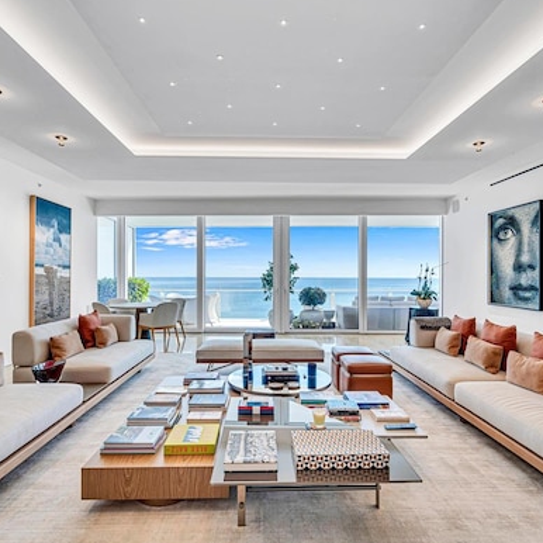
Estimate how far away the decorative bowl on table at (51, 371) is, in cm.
371.1
